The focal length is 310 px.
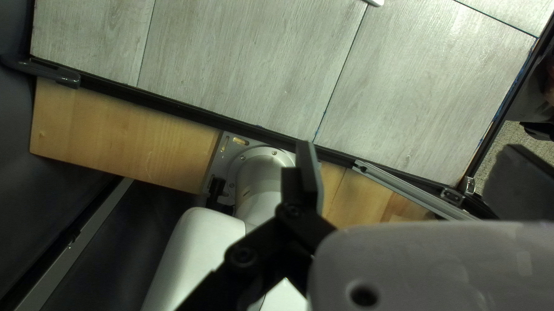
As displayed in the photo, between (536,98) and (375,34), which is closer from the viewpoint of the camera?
(375,34)

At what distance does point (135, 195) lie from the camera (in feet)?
2.478

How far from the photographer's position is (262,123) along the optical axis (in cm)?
52.2

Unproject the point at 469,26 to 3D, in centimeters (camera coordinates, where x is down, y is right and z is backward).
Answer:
(-21.0, 31.9, -50.8)

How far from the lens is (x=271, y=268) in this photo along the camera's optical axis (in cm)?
10.2

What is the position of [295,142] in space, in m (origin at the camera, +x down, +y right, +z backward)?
(-0.021, 0.035, -0.539)

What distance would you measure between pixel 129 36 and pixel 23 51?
0.490ft

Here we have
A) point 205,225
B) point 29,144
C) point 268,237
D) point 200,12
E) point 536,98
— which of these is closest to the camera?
point 268,237

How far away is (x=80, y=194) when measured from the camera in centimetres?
64.6

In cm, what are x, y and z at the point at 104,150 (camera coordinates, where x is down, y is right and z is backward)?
(-0.6, -27.9, -51.0)

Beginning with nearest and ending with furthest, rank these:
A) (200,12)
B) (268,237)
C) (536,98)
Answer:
(268,237), (200,12), (536,98)

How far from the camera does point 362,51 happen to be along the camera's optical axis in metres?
0.503

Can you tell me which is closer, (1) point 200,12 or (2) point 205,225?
(2) point 205,225

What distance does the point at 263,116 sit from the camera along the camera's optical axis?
1.699 feet

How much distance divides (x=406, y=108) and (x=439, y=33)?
0.420 feet

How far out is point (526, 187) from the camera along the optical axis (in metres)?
0.126

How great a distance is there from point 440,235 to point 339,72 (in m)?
0.462

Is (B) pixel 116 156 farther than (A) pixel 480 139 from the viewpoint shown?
No

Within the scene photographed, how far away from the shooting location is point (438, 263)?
71 mm

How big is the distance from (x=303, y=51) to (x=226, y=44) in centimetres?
12.1

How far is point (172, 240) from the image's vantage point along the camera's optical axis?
0.290m

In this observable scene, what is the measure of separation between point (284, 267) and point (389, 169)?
50.7cm
